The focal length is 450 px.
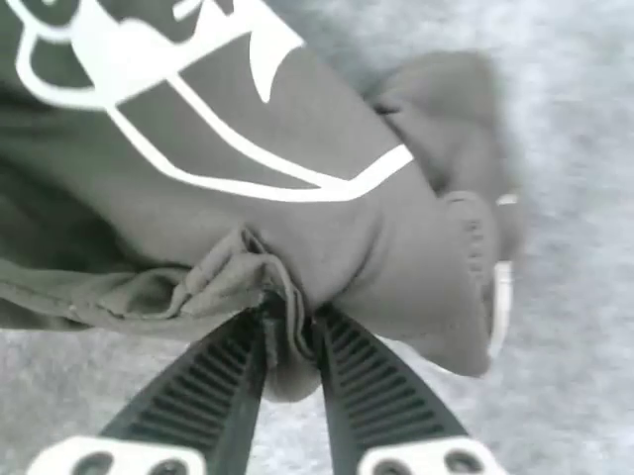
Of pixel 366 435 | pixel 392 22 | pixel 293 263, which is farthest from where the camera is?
pixel 392 22

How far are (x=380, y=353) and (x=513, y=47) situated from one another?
0.130m

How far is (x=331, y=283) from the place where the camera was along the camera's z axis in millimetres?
130

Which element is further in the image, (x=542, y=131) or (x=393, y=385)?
(x=542, y=131)

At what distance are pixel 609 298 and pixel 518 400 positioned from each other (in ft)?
0.203

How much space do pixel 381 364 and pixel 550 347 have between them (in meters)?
0.138

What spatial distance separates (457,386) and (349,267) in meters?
0.114

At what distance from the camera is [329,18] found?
0.548ft

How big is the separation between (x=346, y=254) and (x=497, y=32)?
0.107m

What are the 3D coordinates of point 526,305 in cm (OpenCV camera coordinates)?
(9.3, 3.1, 19.8)

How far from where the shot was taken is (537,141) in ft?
0.584

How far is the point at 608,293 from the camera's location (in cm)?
19.7

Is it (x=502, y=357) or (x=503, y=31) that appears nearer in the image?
(x=503, y=31)

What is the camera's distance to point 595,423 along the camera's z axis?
0.217m

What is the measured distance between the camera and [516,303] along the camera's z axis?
0.647 feet

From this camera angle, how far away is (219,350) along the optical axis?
105mm

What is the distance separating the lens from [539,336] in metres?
0.202

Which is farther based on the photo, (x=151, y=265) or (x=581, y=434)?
(x=581, y=434)

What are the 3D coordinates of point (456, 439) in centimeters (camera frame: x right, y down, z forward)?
(2.5, 3.6, 7.8)

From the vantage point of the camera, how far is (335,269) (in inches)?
5.11

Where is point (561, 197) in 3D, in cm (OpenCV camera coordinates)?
(10.1, -1.5, 18.4)

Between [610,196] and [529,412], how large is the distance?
106 mm

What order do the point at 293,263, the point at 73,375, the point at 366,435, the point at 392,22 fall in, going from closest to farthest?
the point at 366,435 → the point at 293,263 → the point at 392,22 → the point at 73,375
